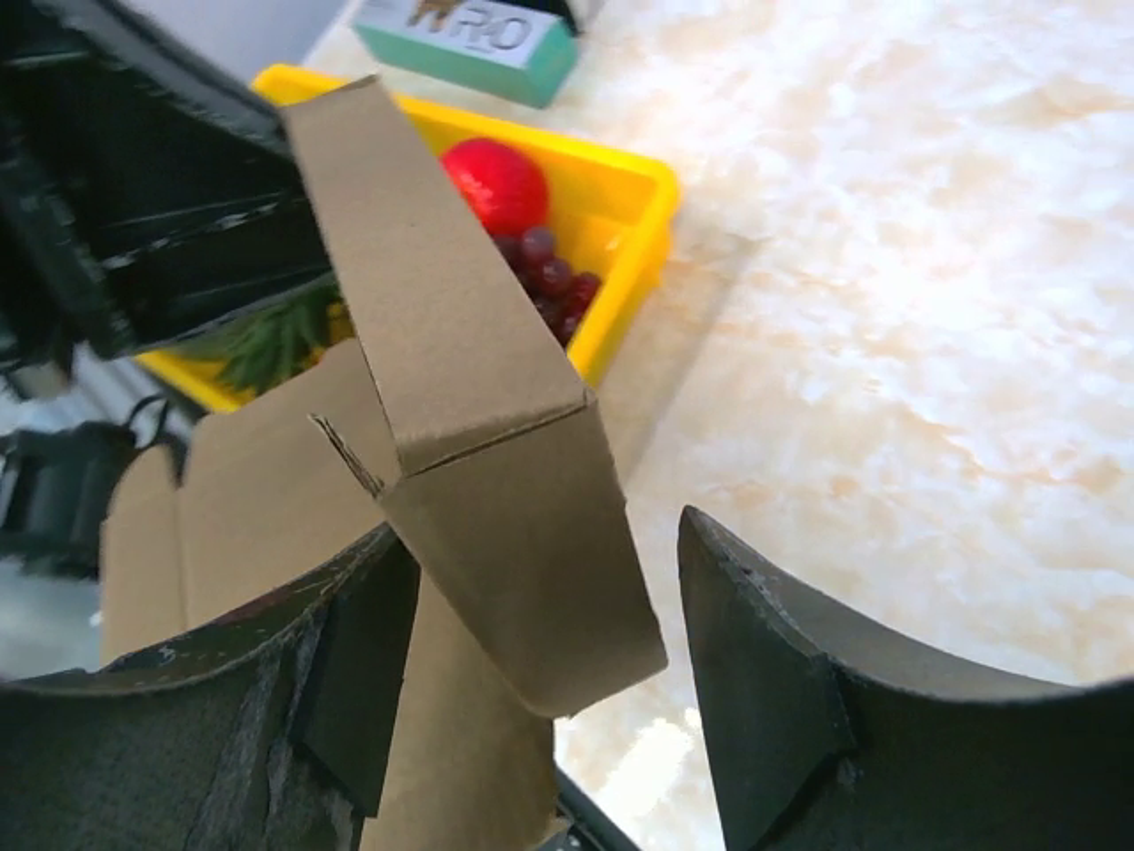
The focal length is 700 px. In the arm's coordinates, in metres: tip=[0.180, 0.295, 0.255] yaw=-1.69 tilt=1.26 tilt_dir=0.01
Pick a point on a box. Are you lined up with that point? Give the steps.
Box: pixel (458, 412)
Spot straight below the gripper: (549, 525)
Error right in the image ~ 0.014 m, ignoring height (the point only appears left of the landing spot because of the viewpoint)
Error up in the image ~ -0.001 m
Image right, in the arm's axes = (cos(yaw), sin(yaw)) = (cos(-1.69), sin(-1.69)) = (-0.119, -0.993)
Image up, in the arm's axes = (-sin(yaw), cos(yaw)) = (0.993, -0.119)
Move = error right * image right + error up * image up = 0.014 * (-0.119, -0.993) + (-0.001) * (0.993, -0.119) = (-0.003, -0.014) m
New position = tip + move = (0.180, 0.295) + (-0.003, -0.014) = (0.177, 0.281) m
Length of the move = sqrt((-0.003)**2 + (-0.014)**2) = 0.014 m
Lined up (within 0.02 m)? 0.014 < 0.02, so yes
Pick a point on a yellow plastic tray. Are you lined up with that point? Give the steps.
Yellow plastic tray: pixel (612, 195)
Spot straight below the gripper: (549, 525)
Error right in the image ~ -0.040 m, ignoring height (the point only appears right of the landing spot because of the viewpoint)
Error up in the image ~ 0.249 m
Image right, in the arm's axes = (cos(yaw), sin(yaw)) = (cos(-1.69), sin(-1.69)) = (-0.119, -0.993)
Image up, in the arm's axes = (-sin(yaw), cos(yaw)) = (0.993, -0.119)
Move = error right * image right + error up * image up = -0.040 * (-0.119, -0.993) + 0.249 * (0.993, -0.119) = (0.252, 0.010) m
New position = tip + move = (0.180, 0.295) + (0.252, 0.010) = (0.432, 0.305) m
Length of the move = sqrt(0.252**2 + 0.010**2) = 0.252 m
Lined up (within 0.02 m)? 0.252 >= 0.02, so no
